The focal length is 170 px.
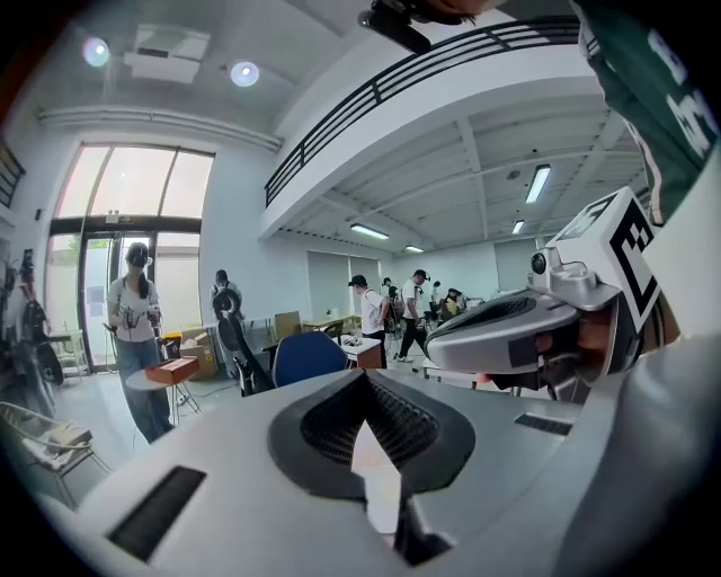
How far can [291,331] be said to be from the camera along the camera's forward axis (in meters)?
3.503

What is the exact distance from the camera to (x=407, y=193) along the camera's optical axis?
8.249 feet

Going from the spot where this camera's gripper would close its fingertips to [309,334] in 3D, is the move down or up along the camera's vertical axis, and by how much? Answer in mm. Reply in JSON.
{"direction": "down", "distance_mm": 231}

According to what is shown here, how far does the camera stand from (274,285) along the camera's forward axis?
11.153ft

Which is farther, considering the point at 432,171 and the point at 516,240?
the point at 516,240

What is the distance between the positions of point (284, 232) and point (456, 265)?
498.6cm

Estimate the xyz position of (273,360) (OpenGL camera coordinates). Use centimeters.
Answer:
(-74.5, -61.2, -127.4)

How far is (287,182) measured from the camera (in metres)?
2.594

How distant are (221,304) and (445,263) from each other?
18.462 ft

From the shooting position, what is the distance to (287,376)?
80.1 centimetres

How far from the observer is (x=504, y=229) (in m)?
3.966

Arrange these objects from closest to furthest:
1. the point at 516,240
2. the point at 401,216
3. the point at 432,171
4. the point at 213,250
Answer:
the point at 432,171 < the point at 213,250 < the point at 401,216 < the point at 516,240

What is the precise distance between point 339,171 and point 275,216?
5.036 ft

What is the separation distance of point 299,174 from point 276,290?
7.724ft

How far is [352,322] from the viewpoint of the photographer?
4.091m

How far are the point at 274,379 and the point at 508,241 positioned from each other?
20.525ft

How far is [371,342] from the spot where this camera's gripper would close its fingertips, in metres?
1.781

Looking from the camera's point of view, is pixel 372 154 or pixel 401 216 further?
pixel 401 216

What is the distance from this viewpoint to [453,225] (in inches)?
154.04

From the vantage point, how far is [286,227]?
11.293 ft

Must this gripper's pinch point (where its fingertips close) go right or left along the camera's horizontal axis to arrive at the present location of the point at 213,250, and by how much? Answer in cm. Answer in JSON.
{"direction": "left", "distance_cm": 278.6}

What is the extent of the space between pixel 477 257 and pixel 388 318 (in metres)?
4.326

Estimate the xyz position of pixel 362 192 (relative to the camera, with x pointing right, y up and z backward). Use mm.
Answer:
(5, 1487, -2445)

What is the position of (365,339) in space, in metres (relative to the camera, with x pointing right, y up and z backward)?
(0.042, -0.598, -1.891)

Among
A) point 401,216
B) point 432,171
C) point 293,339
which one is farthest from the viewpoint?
point 401,216

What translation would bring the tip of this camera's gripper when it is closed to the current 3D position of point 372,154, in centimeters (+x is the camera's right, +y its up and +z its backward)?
(9.2, 131.9, -127.1)
